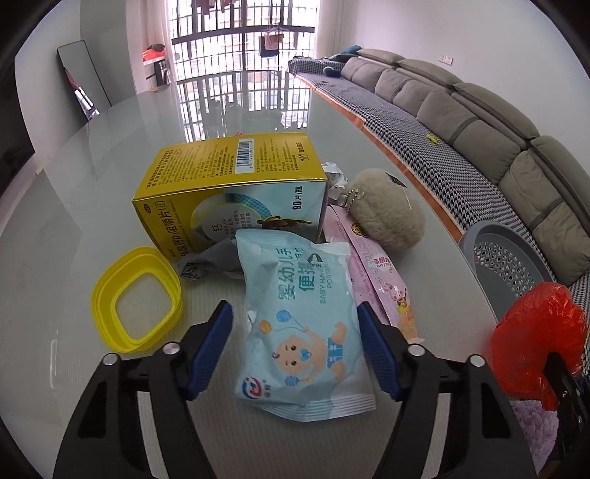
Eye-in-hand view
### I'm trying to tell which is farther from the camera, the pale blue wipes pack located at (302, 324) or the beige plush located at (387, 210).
The beige plush

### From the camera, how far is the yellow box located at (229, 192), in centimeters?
Roughly 11.2 cm

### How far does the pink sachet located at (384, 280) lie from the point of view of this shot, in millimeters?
Roughly 128 mm

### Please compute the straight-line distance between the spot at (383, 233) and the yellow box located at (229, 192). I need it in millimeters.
Roughly 94 mm

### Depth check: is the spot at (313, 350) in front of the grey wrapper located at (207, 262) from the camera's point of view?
Yes

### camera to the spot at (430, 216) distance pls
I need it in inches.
Roughly 8.0 in

